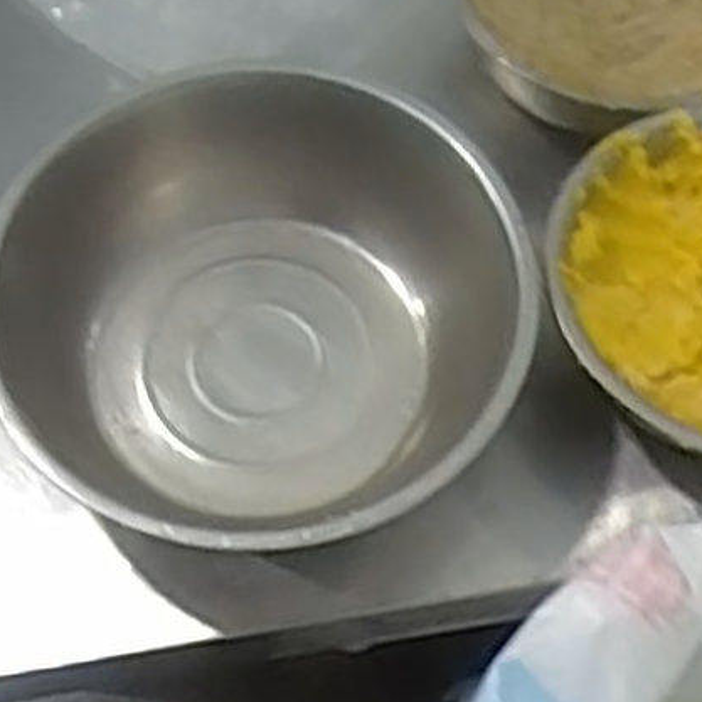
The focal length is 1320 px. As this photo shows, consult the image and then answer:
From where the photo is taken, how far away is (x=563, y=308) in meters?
0.67

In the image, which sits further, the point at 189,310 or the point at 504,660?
the point at 189,310

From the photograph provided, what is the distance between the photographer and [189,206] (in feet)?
2.39

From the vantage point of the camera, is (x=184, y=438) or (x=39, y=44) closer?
(x=184, y=438)

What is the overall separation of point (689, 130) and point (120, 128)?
31.0 centimetres

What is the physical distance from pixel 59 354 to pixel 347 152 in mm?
193

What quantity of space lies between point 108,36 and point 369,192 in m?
0.21

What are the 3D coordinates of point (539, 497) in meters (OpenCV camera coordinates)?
(0.101, 0.079, 0.728)

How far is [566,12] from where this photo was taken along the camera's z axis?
0.83 metres

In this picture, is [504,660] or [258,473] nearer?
[504,660]

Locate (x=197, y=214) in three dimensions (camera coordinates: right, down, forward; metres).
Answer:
(-0.085, -0.076, 0.732)

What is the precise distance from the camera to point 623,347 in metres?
0.67

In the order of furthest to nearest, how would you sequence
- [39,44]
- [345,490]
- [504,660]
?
1. [39,44]
2. [345,490]
3. [504,660]

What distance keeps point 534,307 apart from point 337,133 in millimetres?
159

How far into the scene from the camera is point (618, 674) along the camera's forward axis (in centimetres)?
56.2

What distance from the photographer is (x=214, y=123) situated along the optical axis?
28.00 inches

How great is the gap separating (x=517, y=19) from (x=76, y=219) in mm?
311

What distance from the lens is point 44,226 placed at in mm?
683

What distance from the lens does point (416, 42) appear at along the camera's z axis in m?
0.85

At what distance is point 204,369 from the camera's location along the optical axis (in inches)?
28.52

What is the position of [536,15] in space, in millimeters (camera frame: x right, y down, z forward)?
(115, -209, 828)

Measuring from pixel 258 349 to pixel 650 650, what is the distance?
27.1cm

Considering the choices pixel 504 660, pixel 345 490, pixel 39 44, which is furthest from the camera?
pixel 39 44
